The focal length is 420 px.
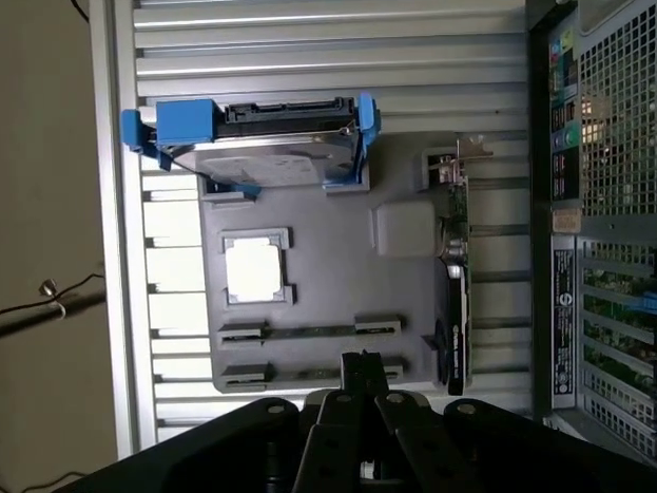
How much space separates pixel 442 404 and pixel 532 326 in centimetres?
9.9

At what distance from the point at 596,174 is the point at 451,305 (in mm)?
130

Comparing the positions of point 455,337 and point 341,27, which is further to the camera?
point 341,27

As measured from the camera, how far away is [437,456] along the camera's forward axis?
0.079 meters

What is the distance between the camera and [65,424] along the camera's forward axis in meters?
1.224

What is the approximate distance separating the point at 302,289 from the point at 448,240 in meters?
0.127

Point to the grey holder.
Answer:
[330,260]

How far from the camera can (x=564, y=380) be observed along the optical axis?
334 mm

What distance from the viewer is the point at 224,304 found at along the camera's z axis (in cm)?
34.3

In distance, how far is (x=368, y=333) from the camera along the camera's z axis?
32.5 cm

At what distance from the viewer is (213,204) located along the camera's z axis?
34.3cm

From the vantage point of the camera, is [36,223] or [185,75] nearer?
[185,75]

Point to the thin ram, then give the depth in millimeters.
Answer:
[310,330], 344 millimeters

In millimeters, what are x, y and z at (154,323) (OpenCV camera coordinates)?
(-151, 67, 358)

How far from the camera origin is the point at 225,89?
34.9 centimetres

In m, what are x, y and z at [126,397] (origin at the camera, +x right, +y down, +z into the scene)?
(-0.177, 0.132, 0.360)

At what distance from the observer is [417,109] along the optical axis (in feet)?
1.132

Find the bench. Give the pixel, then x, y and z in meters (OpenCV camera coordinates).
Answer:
(310, 54), at (-0.015, -0.160, 0.346)

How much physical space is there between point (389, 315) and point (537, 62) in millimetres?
231

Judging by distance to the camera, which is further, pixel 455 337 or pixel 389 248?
pixel 455 337
